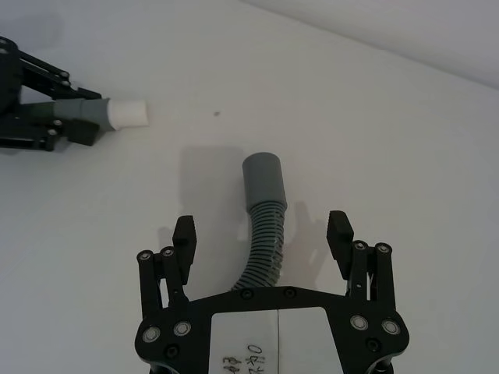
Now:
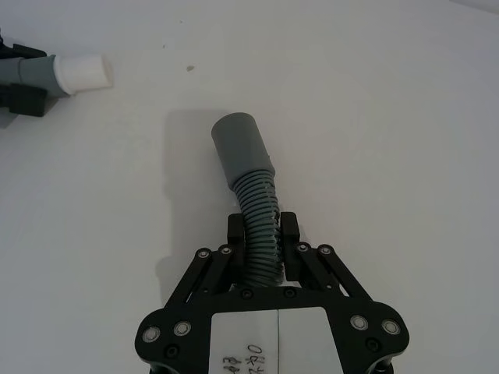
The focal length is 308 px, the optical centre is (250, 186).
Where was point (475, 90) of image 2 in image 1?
[458, 151]
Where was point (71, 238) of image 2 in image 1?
[105, 249]
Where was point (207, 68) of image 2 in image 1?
[230, 116]
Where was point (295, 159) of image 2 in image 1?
[298, 197]
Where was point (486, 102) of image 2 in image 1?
[466, 161]
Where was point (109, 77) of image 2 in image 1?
[149, 117]
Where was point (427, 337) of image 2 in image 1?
[401, 361]
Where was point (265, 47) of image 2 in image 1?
[280, 102]
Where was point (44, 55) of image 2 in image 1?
[99, 97]
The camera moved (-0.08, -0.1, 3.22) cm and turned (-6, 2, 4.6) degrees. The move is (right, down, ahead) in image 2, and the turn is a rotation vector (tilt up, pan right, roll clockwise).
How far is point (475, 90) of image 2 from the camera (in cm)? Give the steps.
In image 1: (458, 151)
Lens distortion: small
With the camera's turn undone = (458, 151) rotated by (6, -2, -4.6) degrees = (442, 103)
Disparity in x = 442 - 475 = -33 px
Pixels from centre = 442 - 250 = 192 px
Depth = (focal length * move right - pixels from centre * move ahead) / disparity = (308 * (-0.08) - 192 * 3.22) / (-33) = (-24.64 - 618.24) / (-33) = -642.88 / (-33) = 19.5 cm
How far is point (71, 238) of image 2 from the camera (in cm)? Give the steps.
In image 1: (105, 249)
Lens distortion: small
With the camera's turn undone = (105, 249) rotated by (6, -2, -4.6) degrees = (99, 229)
Disparity in x = 99 - 71 = 28 px
Pixels from centre = 99 - 250 = -151 px
Depth = (focal length * move right - pixels from centre * move ahead) / disparity = (308 * (-0.08) - (-151) * 3.22) / 28 = (-24.64 - (-486.22)) / 28 = 461.58 / 28 = 16.5 cm
